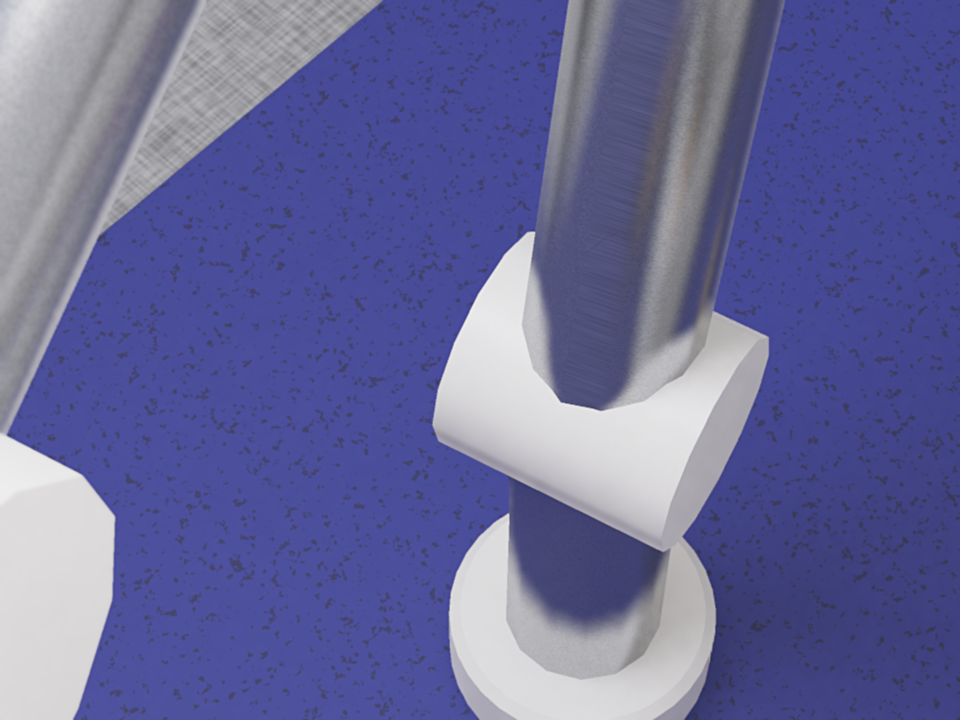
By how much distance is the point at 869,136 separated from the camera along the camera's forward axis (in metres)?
1.168

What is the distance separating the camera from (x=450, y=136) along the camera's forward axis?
116.6 centimetres

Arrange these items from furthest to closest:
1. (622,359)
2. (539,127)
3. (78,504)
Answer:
1. (539,127)
2. (622,359)
3. (78,504)

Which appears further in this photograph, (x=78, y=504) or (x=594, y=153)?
(x=594, y=153)

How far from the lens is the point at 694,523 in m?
1.074

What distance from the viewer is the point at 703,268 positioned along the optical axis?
797mm

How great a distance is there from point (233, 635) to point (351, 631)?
0.147 feet

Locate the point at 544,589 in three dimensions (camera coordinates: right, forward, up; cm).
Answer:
(2.2, 95.0, -7.9)

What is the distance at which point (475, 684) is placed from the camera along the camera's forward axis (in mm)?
1006

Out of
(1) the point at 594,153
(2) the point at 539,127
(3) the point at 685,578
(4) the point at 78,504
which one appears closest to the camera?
(4) the point at 78,504

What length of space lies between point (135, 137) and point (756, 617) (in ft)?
2.444

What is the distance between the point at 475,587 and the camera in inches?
40.19

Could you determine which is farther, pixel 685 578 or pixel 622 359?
pixel 685 578

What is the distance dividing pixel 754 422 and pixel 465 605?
0.154 m

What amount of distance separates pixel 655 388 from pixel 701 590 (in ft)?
0.667

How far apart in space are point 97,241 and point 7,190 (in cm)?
83.2

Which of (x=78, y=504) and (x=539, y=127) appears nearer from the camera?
(x=78, y=504)

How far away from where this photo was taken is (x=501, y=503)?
1.078 m

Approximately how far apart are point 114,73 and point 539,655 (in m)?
0.693

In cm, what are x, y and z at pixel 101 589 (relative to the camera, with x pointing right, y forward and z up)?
(-4.7, 34.3, -2.9)

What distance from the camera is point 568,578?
934 millimetres

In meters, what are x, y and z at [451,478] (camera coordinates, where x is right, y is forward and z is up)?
(-0.011, 1.084, -0.047)

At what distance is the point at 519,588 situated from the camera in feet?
3.179
